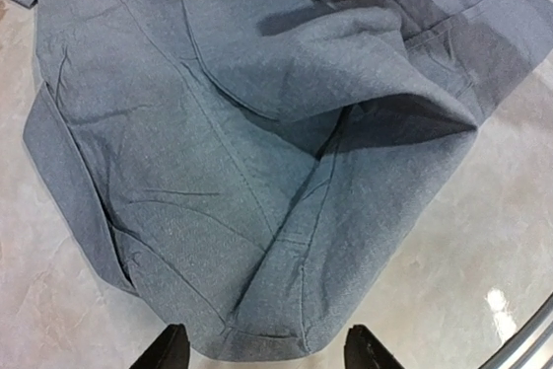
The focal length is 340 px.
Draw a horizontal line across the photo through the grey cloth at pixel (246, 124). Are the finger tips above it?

No.

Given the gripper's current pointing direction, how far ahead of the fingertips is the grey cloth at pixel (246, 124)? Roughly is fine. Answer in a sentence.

In the pointing direction, the distance still to close between the jaws and the grey cloth at pixel (246, 124) is 14cm.

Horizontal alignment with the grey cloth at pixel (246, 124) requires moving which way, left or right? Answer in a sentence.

The side of the gripper that the grey cloth at pixel (246, 124) is on is the left.

